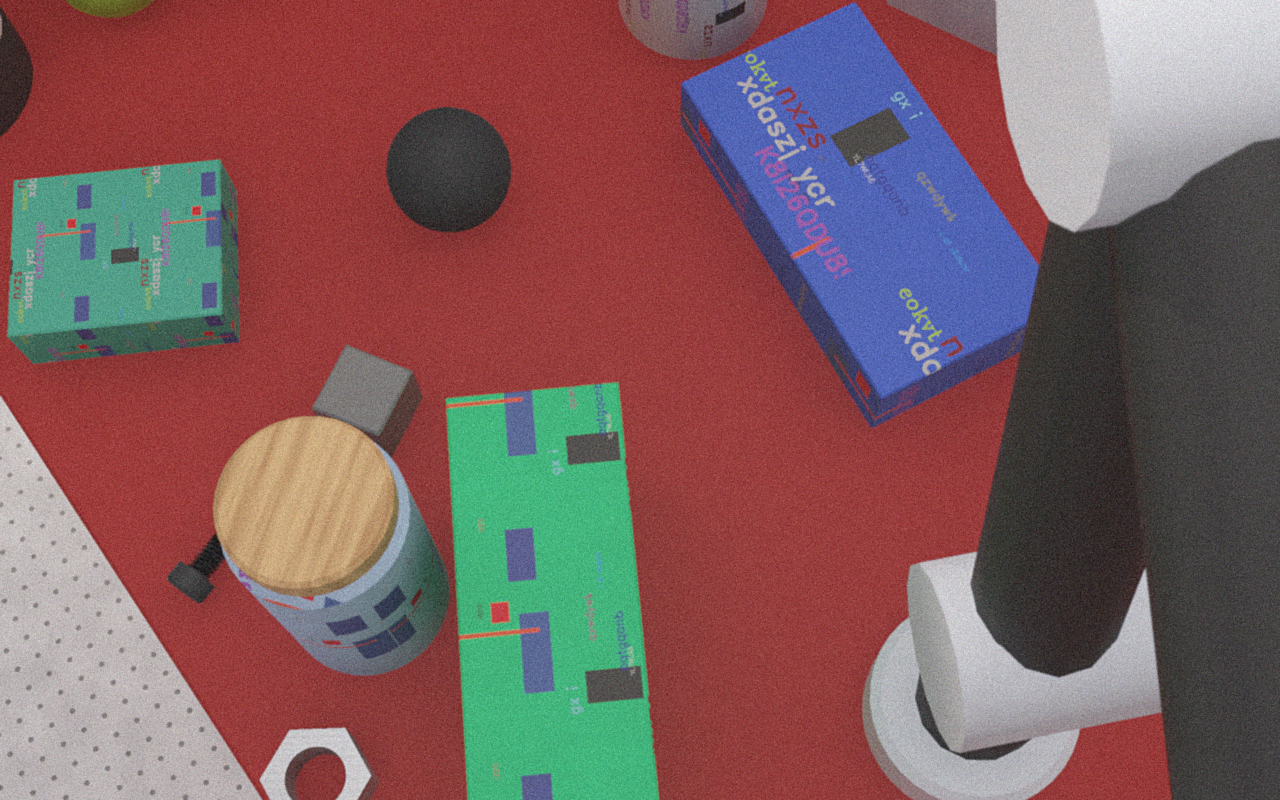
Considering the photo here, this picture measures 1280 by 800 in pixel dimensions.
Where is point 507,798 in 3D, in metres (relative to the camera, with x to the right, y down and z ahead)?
(-0.045, 0.137, 0.546)

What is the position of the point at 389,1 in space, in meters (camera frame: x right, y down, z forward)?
(-0.125, -0.199, 0.794)

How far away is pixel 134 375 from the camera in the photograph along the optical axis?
722mm

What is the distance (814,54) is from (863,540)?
0.740 ft

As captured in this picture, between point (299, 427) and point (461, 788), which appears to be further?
point (461, 788)

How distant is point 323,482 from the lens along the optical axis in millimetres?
555

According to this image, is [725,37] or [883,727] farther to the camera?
[725,37]

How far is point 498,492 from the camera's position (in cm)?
58.6

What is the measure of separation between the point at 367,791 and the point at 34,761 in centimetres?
95.4

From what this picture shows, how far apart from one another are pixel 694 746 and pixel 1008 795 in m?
0.127

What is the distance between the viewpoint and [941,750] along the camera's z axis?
620 mm

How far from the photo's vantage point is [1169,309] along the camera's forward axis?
0.310 m

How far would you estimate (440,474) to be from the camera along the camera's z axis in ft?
2.304

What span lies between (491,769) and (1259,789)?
29.8cm

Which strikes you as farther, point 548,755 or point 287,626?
point 287,626

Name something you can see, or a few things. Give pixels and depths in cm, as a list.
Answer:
- ball (448, 169): 69.8 cm
- cube (370, 397): 68.1 cm

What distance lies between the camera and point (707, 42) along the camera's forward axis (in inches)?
29.89

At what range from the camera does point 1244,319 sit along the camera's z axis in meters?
0.302
